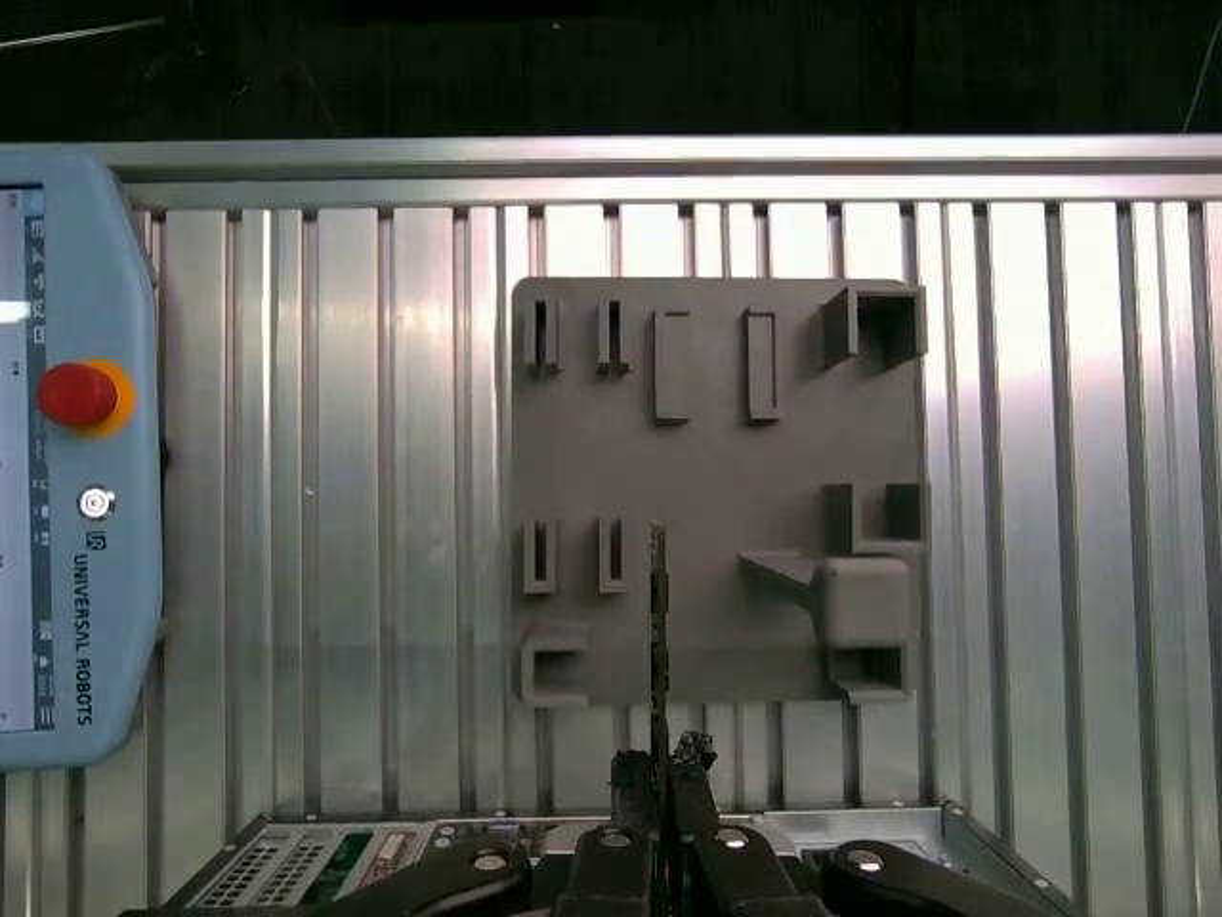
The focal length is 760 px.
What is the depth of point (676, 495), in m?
0.384
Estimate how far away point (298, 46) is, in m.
1.188
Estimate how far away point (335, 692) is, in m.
0.382
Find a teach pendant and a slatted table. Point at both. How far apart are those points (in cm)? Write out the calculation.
Teach pendant: pixel (75, 574), depth ~ 34.9 cm
Slatted table: pixel (344, 476), depth ~ 38.6 cm
Offset across the image ~ 12.2 cm
Depth offset = 38.6 - 34.9 = 3.7 cm
Distance = sqrt(offset across the image**2 + depth offset**2) = sqrt(12.2**2 + 3.7**2) = 12.7 cm
